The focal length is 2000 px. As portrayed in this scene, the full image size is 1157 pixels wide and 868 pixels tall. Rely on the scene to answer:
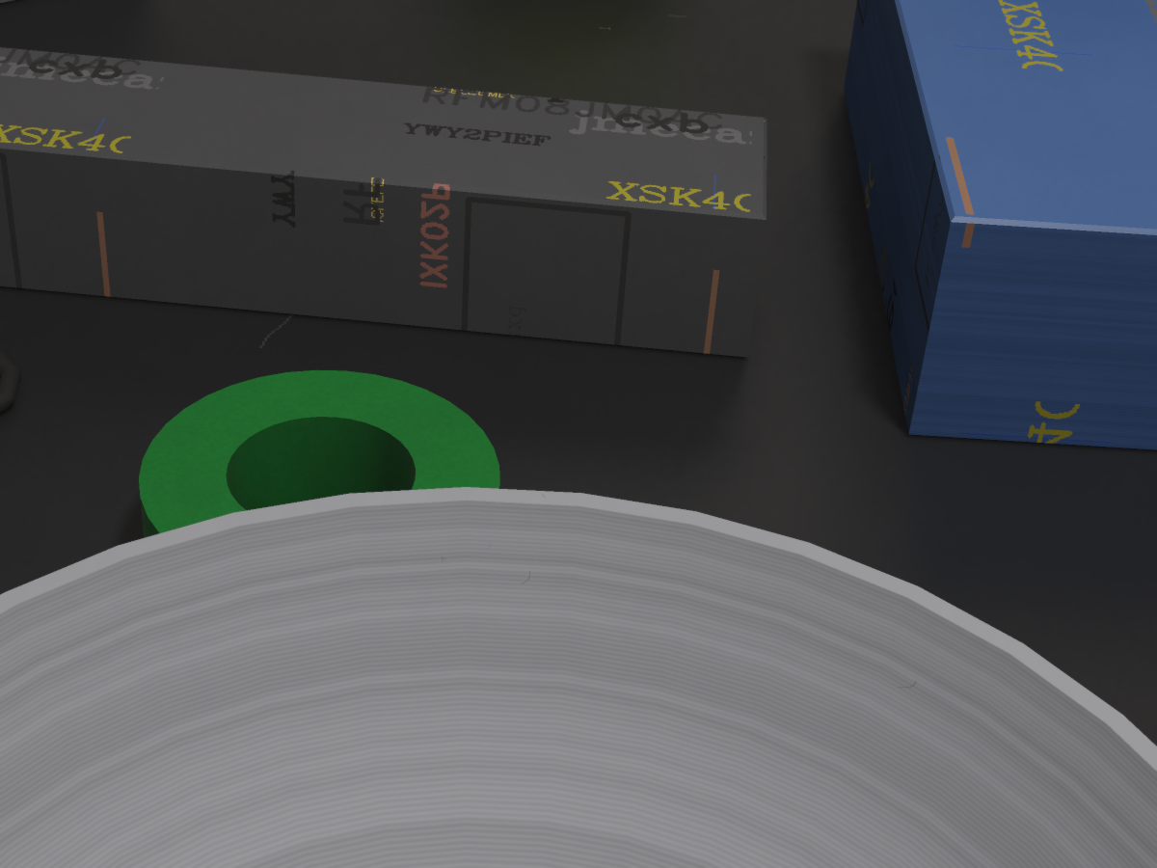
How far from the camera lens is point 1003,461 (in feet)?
1.268

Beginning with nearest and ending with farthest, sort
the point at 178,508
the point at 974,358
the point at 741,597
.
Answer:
the point at 741,597 < the point at 178,508 < the point at 974,358

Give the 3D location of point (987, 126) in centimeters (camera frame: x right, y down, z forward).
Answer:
(8.0, -6.0, 39.2)

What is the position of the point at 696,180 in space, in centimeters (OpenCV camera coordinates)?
(2.4, -5.1, 39.9)

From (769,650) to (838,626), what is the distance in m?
0.011

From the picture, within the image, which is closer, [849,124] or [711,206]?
[711,206]

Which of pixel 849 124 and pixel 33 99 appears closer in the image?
pixel 33 99

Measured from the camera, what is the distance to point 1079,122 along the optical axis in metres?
0.395

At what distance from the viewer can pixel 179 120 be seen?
15.99 inches

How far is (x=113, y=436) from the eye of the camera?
37.6cm

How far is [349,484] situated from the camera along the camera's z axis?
1.185 feet

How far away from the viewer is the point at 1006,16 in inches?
17.10

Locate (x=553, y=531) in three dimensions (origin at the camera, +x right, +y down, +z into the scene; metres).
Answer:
(-0.003, 0.014, 0.280)

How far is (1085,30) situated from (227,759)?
25.9cm

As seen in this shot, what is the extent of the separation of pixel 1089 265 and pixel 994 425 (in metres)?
0.039

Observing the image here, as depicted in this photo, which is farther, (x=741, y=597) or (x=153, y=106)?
(x=153, y=106)

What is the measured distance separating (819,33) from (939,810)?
1.039 ft

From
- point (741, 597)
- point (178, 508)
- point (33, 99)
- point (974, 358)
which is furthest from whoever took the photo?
point (33, 99)

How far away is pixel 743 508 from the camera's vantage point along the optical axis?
370mm

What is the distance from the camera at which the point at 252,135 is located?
0.403 meters

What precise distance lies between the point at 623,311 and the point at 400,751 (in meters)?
0.146

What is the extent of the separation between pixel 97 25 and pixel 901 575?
275 millimetres

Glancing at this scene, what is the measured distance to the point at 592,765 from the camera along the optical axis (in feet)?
0.925
